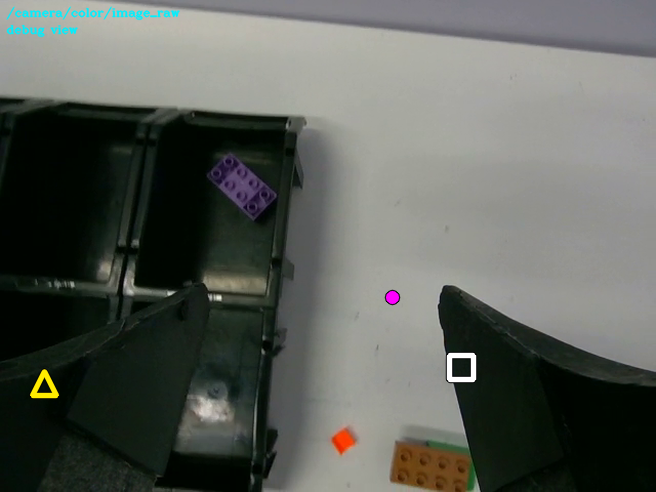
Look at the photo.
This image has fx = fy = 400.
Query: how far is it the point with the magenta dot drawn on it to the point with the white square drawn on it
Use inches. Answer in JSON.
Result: {"estimate_in": 10.3}
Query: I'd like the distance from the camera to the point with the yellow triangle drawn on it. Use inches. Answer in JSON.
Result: {"estimate_in": 2.7}
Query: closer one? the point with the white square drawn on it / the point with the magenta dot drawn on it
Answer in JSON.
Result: {"estimate": "point with the white square drawn on it"}
